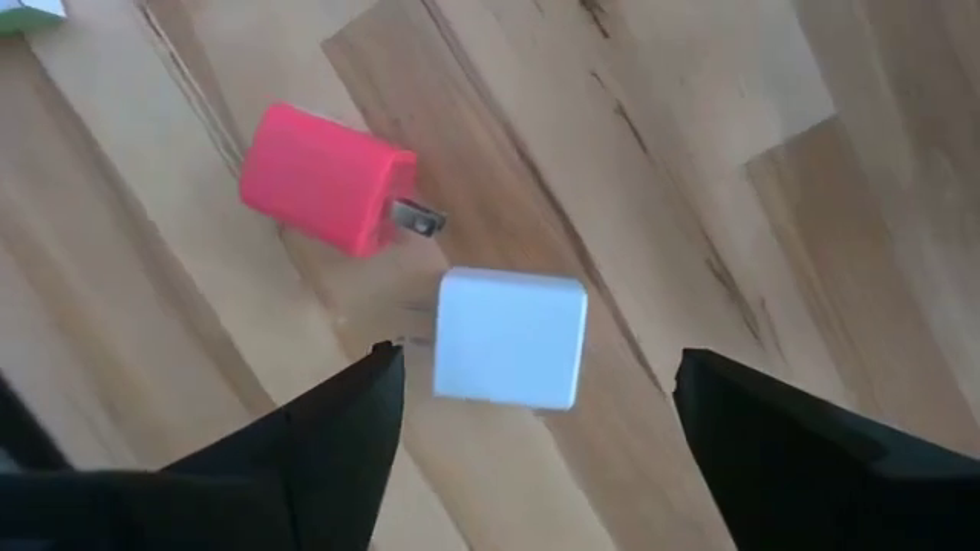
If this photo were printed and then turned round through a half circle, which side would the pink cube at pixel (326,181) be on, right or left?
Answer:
right
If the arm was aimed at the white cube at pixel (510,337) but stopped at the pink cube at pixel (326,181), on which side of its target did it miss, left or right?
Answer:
left
